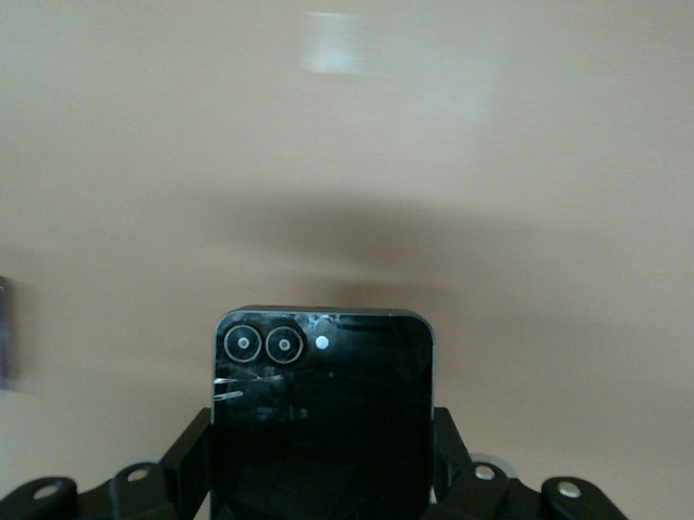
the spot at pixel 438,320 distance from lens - 25.9 cm
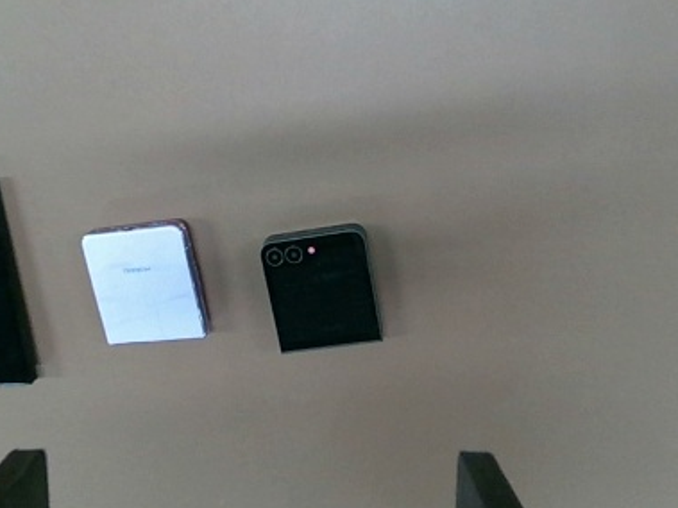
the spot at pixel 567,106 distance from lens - 43.6 cm
